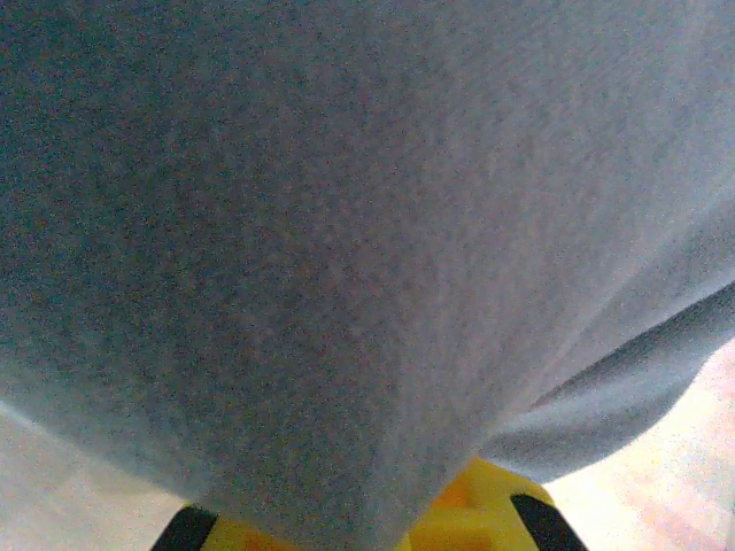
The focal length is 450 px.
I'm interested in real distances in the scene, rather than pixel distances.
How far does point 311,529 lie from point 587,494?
184mm

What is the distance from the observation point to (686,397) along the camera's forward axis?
22.8 centimetres

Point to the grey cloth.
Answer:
(345, 230)

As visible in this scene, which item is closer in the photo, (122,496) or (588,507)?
(122,496)

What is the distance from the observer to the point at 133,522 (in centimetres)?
7.8

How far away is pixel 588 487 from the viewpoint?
0.19m

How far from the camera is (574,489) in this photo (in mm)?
187

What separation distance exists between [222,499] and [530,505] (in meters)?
0.04

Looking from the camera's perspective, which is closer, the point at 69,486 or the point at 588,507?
the point at 69,486

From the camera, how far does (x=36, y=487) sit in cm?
6.8

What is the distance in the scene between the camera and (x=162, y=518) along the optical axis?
0.08 m

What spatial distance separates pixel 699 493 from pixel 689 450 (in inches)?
3.10

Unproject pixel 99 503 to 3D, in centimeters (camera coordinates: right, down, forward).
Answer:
(-4.3, 3.7, 7.4)

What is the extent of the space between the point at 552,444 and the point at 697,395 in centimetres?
15.9

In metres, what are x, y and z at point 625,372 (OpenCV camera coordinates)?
(0.083, 0.030, 0.141)

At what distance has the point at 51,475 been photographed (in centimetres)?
6.8

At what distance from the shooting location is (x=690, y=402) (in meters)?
0.24
